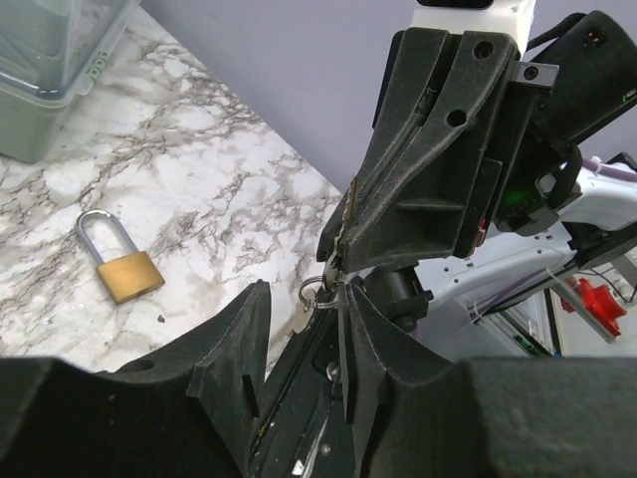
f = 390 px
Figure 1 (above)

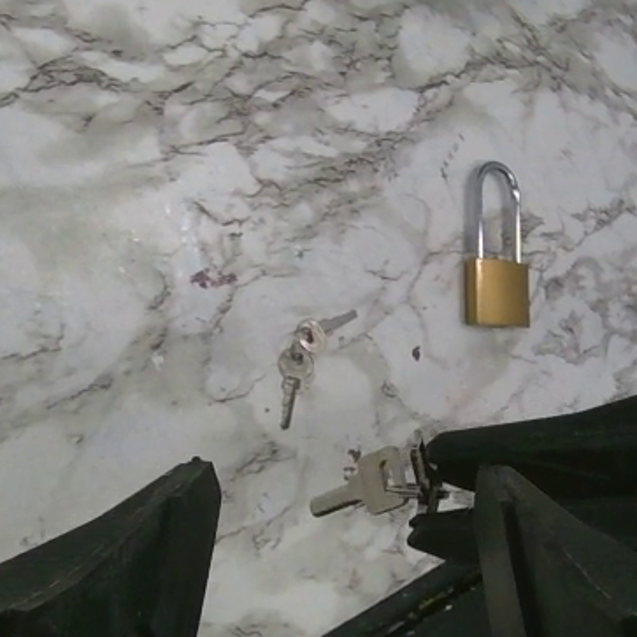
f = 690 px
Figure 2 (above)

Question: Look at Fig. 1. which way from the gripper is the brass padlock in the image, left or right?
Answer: left

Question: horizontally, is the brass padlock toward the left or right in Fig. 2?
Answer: right

